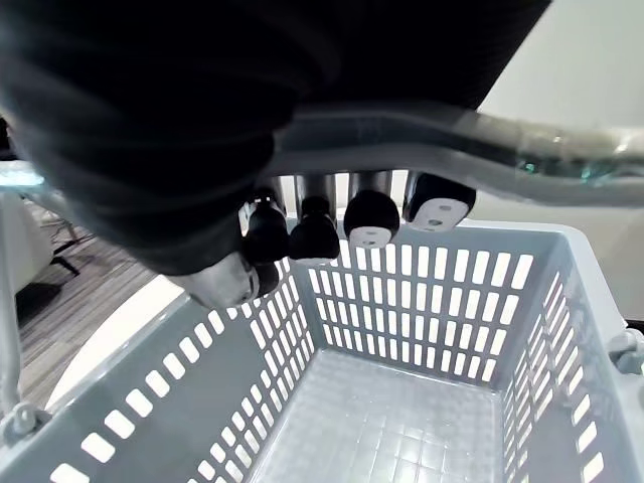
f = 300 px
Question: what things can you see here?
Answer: a black robot hand, a grey plastic basket, a white surface, wood-look floor

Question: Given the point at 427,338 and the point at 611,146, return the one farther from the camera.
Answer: the point at 427,338

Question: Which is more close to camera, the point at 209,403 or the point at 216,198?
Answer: the point at 216,198

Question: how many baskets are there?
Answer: there's one basket.

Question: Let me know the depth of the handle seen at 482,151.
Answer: 2.8in

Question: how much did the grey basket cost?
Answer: i can't tell its price from the photo.

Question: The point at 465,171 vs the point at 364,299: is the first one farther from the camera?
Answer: nope

